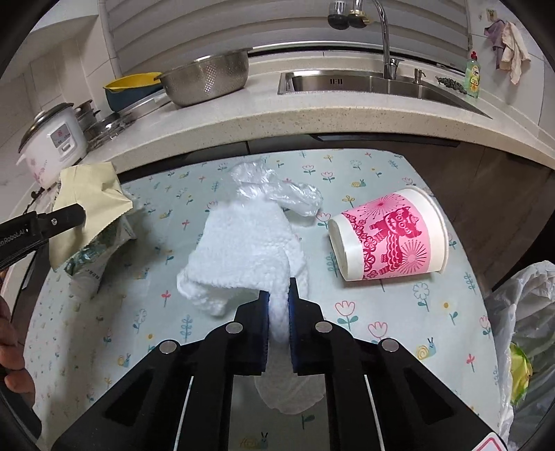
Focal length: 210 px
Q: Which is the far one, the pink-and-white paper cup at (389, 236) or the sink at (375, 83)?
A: sink
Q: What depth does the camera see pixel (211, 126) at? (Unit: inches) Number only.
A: 11.5
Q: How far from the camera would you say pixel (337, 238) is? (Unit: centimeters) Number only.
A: 15.7
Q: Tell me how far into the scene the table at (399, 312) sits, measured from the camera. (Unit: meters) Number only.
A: 0.138
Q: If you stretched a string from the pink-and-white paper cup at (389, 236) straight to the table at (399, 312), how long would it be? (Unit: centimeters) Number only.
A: 6.1
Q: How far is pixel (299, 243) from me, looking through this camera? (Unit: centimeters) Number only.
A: 15.7
